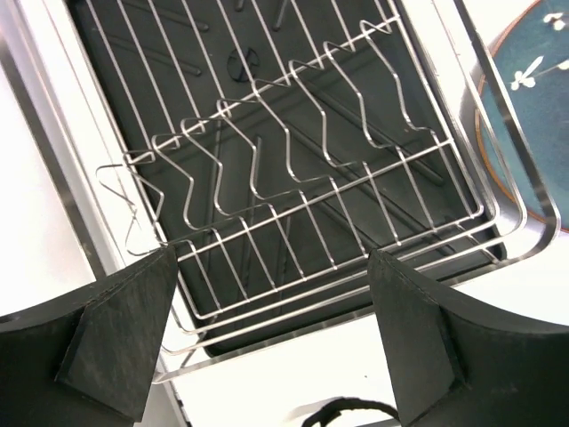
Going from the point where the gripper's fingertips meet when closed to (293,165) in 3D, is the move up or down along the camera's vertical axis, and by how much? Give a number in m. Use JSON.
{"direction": "up", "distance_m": 0.067}

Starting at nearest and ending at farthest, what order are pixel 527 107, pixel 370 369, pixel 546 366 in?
pixel 546 366 < pixel 527 107 < pixel 370 369

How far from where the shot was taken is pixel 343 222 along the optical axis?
33.8cm

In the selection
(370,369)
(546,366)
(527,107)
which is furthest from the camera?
(370,369)

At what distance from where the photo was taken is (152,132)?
0.385 metres

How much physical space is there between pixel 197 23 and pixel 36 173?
11.99 inches

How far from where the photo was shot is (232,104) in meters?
0.359

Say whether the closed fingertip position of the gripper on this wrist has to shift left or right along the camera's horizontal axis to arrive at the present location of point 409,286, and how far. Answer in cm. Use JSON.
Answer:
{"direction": "right", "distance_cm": 4.1}

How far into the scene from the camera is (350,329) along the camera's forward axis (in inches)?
14.24

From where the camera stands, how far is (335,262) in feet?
1.130

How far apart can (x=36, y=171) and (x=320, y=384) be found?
0.454 meters

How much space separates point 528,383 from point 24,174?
1.832ft

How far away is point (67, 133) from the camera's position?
1.414 ft

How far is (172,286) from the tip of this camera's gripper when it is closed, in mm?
43

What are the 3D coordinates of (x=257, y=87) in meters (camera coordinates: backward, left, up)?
(-0.351, 0.031, 0.127)

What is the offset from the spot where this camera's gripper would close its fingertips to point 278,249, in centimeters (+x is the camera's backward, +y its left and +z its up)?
(-21.2, 0.3, -1.8)

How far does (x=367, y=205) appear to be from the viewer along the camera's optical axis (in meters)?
0.329

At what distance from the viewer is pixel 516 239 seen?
31.6cm

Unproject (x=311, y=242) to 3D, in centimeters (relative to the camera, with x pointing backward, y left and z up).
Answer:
(-34.9, -2.4, -2.8)

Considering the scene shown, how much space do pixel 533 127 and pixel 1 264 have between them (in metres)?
0.575

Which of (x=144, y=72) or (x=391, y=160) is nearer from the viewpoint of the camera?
(x=391, y=160)

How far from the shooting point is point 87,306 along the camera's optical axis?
0.281ft

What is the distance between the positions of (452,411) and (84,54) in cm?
45.4

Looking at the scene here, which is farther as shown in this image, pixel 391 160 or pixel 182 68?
pixel 182 68

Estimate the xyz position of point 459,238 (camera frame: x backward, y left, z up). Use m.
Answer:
(-0.300, -0.148, -0.022)

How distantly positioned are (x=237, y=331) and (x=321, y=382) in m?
0.105

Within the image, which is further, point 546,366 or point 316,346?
point 316,346
